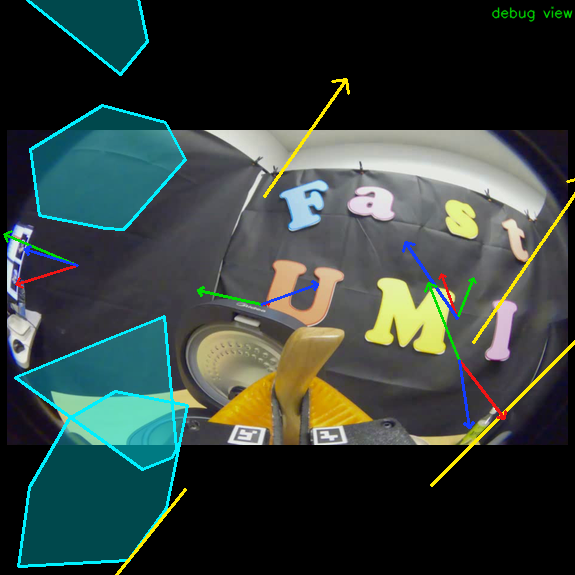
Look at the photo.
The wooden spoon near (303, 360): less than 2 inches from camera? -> No.
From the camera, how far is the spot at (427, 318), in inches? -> 23.3 inches.
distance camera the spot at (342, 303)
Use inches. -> The depth is 28.4 inches.
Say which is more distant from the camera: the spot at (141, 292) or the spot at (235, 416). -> I think the spot at (141, 292).
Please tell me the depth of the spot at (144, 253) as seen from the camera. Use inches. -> That's 25.0 inches.
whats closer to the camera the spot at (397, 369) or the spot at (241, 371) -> Pretty sure it's the spot at (241, 371).
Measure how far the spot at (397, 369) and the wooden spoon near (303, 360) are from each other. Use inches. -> Around 27.2 inches, point to point.
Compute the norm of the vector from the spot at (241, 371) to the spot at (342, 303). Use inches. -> That's roughly 22.9 inches.
